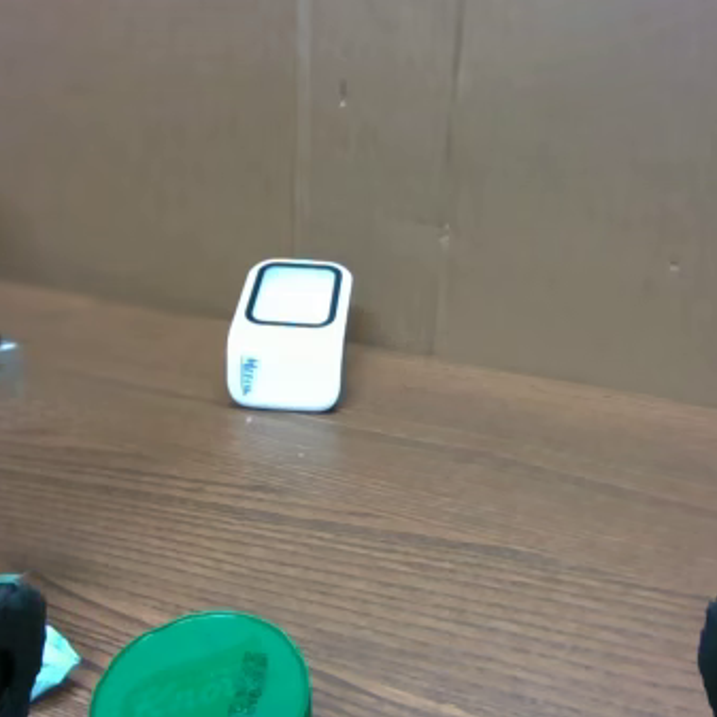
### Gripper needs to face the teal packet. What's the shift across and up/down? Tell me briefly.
Slide 13.5 cm to the left and 16.3 cm down.

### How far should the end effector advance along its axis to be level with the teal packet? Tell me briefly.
It's 14.3 cm.

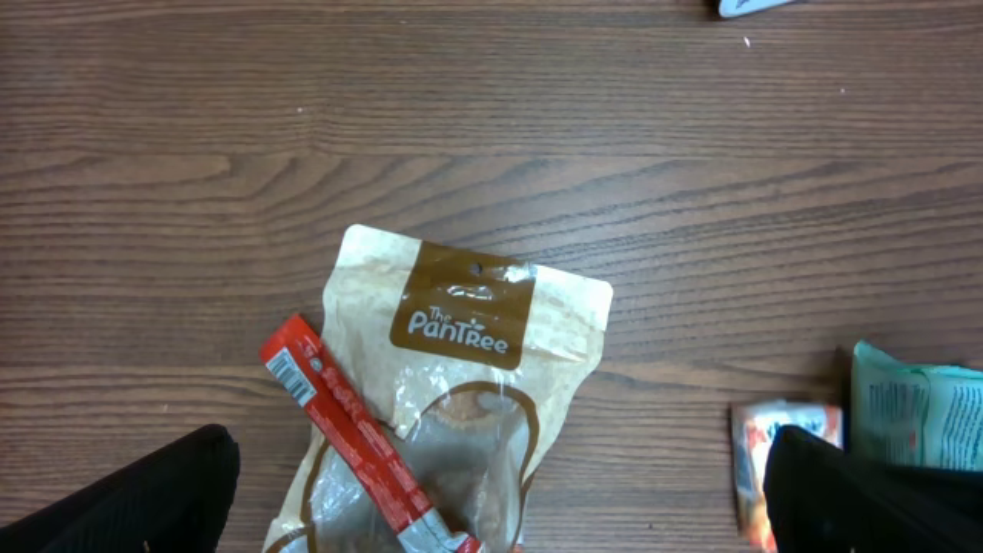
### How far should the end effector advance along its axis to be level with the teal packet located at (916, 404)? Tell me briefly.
It's 13.5 cm.

